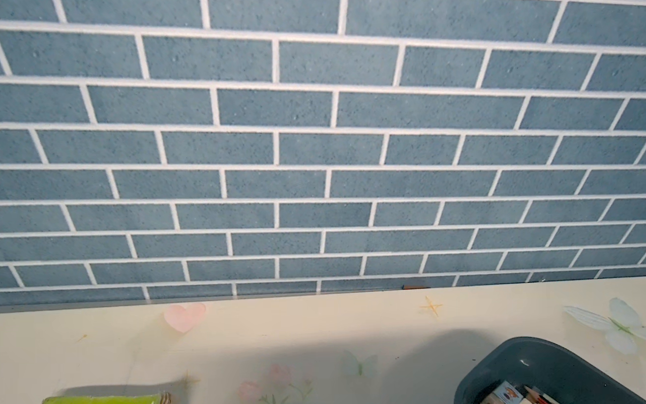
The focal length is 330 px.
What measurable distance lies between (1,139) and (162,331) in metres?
0.244

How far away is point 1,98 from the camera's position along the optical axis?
28.9cm

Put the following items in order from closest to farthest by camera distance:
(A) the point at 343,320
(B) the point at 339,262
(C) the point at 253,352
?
(C) the point at 253,352, (A) the point at 343,320, (B) the point at 339,262

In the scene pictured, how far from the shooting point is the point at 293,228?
0.416 metres

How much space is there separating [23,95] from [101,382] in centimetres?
27.1

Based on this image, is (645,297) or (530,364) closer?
(530,364)

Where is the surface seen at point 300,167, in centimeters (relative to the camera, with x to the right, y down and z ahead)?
(-2.7, -3.4, 38.1)

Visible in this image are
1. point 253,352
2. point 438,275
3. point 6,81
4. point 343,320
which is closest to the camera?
point 6,81

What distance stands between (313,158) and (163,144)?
0.157 metres

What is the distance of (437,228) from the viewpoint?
1.529 ft

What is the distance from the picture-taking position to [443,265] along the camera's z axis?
502mm

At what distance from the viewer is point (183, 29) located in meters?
0.296

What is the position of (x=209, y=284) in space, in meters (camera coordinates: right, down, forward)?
(-0.153, 0.105, 0.427)

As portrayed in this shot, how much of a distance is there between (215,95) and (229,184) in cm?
9.0

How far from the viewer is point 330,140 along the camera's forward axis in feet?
1.226

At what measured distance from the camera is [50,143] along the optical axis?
31.3 centimetres

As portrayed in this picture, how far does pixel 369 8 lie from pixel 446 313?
1.158 feet

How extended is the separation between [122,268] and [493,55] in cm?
47.6

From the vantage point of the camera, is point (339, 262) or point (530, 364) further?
point (339, 262)

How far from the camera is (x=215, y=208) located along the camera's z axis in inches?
14.96

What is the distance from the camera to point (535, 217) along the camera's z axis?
1.598ft

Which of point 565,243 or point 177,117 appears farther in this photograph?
point 565,243

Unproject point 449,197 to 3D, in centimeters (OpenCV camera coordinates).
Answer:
(16.5, -0.2, 44.5)
